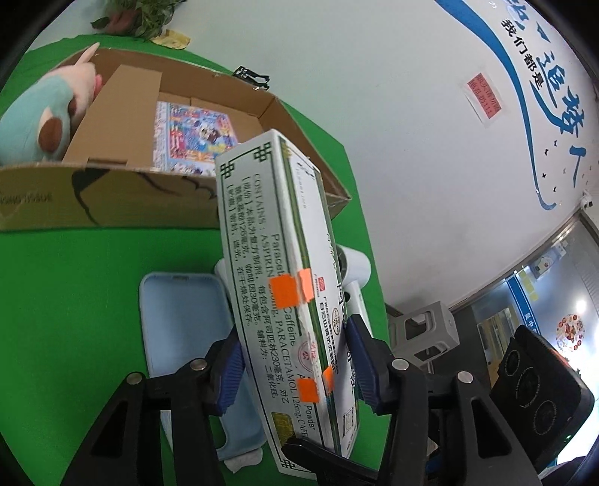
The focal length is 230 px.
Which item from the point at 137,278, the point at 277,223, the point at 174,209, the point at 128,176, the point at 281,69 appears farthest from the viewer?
the point at 281,69

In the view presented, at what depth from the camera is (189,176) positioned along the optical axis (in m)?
0.156

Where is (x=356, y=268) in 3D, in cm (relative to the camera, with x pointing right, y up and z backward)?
(7.0, -0.9, -27.1)

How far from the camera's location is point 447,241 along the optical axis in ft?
4.430

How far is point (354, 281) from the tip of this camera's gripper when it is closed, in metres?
0.156

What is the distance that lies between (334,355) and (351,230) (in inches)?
15.26

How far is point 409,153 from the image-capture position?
3.130 ft

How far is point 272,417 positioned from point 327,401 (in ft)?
0.093

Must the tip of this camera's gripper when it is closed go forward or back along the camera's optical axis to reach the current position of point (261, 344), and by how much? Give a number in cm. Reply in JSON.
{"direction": "back", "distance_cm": 4.0}

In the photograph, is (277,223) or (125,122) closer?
(277,223)

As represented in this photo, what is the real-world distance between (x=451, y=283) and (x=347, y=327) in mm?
2034

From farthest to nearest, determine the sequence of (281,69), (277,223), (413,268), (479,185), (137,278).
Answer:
(413,268) → (479,185) → (281,69) → (137,278) → (277,223)

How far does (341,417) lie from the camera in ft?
0.309

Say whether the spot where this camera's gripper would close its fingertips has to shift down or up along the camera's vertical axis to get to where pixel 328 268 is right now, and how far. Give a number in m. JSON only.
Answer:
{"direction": "up", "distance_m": 0.031}

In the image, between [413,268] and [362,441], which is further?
[413,268]

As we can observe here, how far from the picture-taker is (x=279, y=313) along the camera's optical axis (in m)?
0.086

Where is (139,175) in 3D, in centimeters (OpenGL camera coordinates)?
(-11.6, 6.2, -13.1)

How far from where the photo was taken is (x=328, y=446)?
0.264 feet

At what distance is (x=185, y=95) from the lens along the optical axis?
33.3 centimetres

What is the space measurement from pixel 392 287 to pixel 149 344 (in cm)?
181.9

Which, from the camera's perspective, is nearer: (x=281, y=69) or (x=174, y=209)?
(x=174, y=209)

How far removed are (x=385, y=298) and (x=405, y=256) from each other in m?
0.503

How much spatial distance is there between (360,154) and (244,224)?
106.8 cm

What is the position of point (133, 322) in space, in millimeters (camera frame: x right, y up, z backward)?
(-123, -46, -136)

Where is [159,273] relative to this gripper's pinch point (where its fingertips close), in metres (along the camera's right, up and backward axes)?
(-0.113, 0.025, -0.035)

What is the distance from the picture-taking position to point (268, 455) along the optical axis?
5.43 inches

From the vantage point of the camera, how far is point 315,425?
81mm
